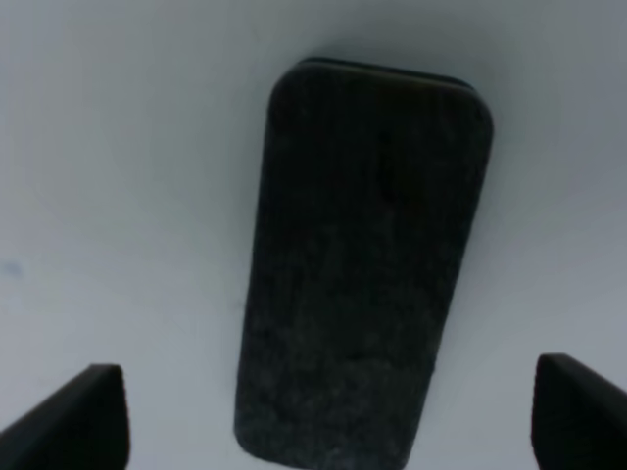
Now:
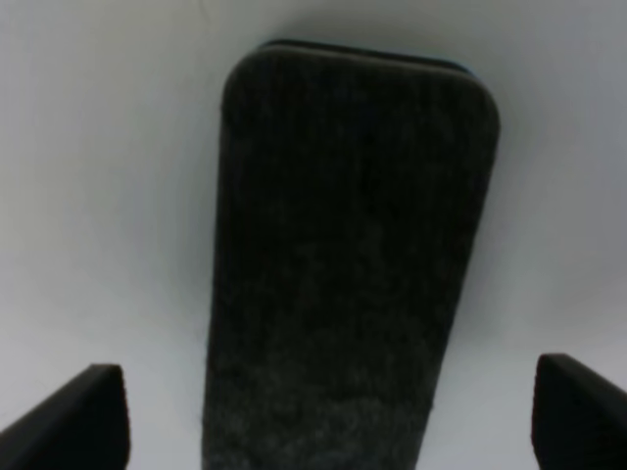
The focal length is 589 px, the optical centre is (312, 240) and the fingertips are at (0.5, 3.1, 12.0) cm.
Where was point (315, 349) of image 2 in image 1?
[335, 314]
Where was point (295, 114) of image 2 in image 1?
[327, 116]
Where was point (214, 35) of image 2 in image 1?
[262, 51]
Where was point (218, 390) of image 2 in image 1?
[252, 348]
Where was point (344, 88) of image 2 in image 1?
[366, 96]
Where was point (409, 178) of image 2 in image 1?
[418, 169]
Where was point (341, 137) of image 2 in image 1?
[362, 136]
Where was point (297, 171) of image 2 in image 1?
[326, 162]
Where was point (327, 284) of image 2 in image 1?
[347, 257]
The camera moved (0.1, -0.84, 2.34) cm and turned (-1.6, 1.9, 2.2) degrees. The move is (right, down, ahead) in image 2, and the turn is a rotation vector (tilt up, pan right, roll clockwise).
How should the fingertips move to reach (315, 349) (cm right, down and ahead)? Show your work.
Same point in image 1: (335, 314)
Lens distortion: small
Without the rotation = (335, 314) rotated by (1.6, -1.9, -2.2) degrees = (318, 297)
Disparity in y = 297 - 349 = -52 px
Pixels from centre = 297 - 240 = 57 px
Depth = (focal length × move down - pixels from centre × move ahead) / disparity = (589 × (-0.84) - 57 × 2.34) / (-52) = (-494.76 - 133.38) / (-52) = -628.14 / (-52) = 12.1 cm
Right of the camera = (x - centre x) × depth / focal length = (315 - 312) × 12.1 / 589 = 0.1 cm
Down from the camera = (y - centre y) × depth / focal length = (349 - 240) × 12.1 / 589 = 2.2 cm
Offset = (right, down, depth) - fingertips = (0.1, 2.2, 12.1) - (0.5, 3.1, 12.0) = (-0.4, -0.9, 0.1) cm
Would the fingertips close on that exact spot? yes
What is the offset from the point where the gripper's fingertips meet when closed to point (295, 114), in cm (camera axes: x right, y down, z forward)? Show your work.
Same point in image 1: (327, 116)
Lens distortion: small
Without the rotation = (327, 116) rotated by (1.6, -1.9, -2.2) degrees = (302, 99)
Disparity in y = 99 - 114 = -15 px
Pixels from centre = 99 - 240 = -141 px
Depth = (focal length × move down - pixels from centre × move ahead) / disparity = (589 × (-0.84) - (-141) × 2.34) / (-15) = (-494.76 - (-329.94)) / (-15) = -164.82 / (-15) = 11.0 cm
Right of the camera = (x - centre x) × depth / focal length = (295 - 312) × 11.0 / 589 = -0.3 cm
Down from the camera = (y - centre y) × depth / focal length = (114 - 240) × 11.0 / 589 = -2.4 cm
Offset = (right, down, depth) - fingertips = (-0.3, -2.4, 11.0) - (0.5, 3.1, 12.0) = (-0.8, -5.5, -1.0) cm
Would the fingertips close on that exact spot? no
